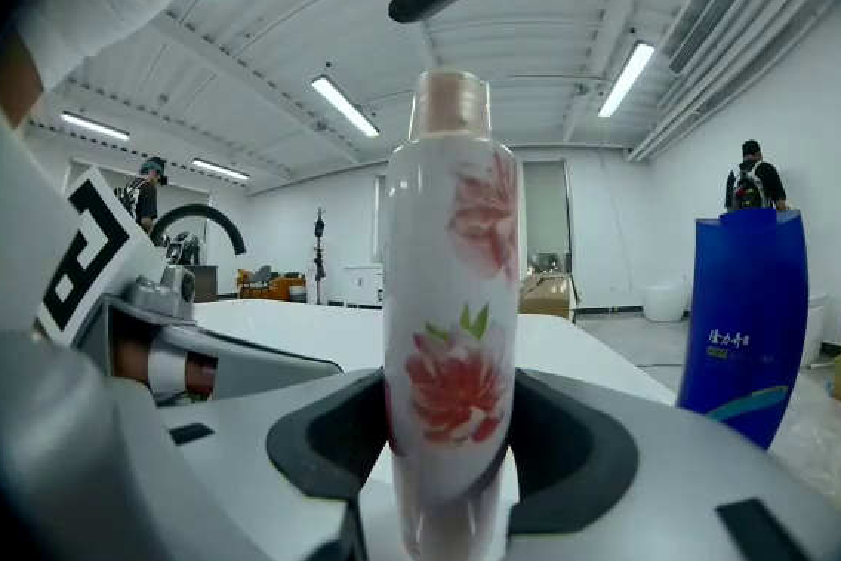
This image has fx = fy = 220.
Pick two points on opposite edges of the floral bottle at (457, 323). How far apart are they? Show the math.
True span ≈ 4.2 cm
Endpoints: (383, 321), (515, 325)
Span in the image = √((515 - 383)² + (325 - 321)²) = 132 px
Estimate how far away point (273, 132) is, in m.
2.75
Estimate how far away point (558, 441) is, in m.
0.06
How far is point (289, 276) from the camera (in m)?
4.30
